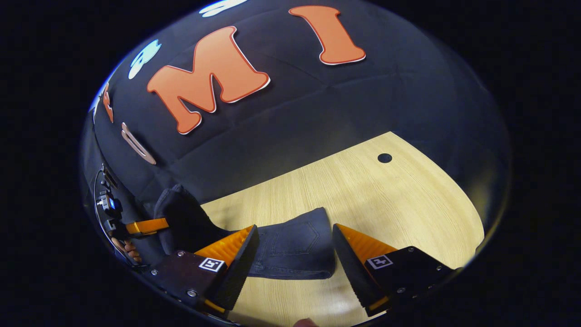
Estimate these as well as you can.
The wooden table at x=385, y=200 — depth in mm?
309

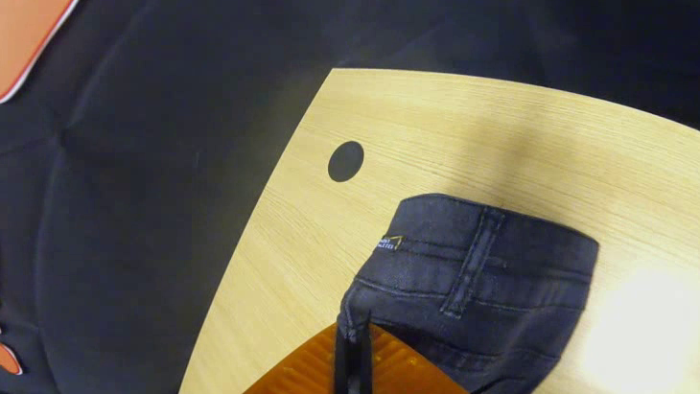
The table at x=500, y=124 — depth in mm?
256

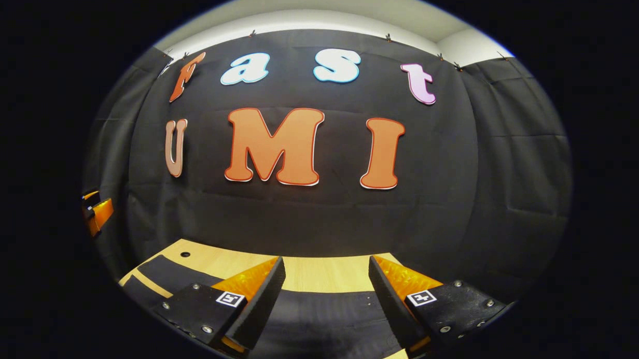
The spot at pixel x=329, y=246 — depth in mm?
655

